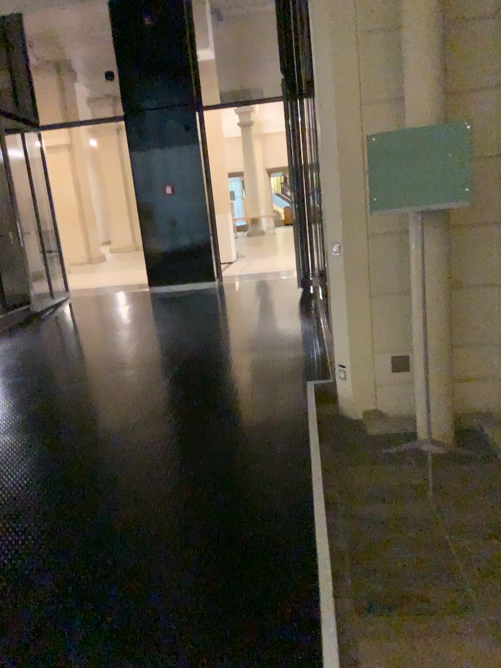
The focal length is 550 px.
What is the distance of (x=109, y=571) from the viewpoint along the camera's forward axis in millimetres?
2371

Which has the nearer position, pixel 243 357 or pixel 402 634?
pixel 402 634

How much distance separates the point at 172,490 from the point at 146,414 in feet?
3.53

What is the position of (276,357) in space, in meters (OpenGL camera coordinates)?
(0.22, -0.22, -4.76)

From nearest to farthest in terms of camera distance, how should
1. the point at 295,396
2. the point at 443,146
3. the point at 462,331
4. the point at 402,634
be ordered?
the point at 402,634 < the point at 443,146 < the point at 462,331 < the point at 295,396

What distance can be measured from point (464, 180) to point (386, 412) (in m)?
1.72

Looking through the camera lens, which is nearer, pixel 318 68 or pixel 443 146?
pixel 443 146

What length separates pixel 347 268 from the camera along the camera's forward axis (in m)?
3.70

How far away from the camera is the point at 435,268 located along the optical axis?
10.3ft

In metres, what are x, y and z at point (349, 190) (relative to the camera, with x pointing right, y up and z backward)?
(0.63, 0.90, -3.55)

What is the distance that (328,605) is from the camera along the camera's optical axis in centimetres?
210

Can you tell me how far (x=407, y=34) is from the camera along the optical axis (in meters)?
2.89

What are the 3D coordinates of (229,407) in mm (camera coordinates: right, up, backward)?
(-155, -531, -3928)

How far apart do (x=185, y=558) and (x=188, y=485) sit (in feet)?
2.00

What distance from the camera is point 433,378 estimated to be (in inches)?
138

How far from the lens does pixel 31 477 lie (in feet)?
10.8

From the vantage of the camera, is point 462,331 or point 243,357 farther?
point 243,357

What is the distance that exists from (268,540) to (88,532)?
0.88 m

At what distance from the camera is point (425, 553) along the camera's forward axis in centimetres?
238

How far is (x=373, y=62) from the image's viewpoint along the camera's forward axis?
3379mm

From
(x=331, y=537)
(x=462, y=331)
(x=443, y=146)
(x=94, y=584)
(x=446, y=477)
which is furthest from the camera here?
(x=462, y=331)

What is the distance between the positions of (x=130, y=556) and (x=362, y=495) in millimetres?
1199

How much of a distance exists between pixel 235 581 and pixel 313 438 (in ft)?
3.33
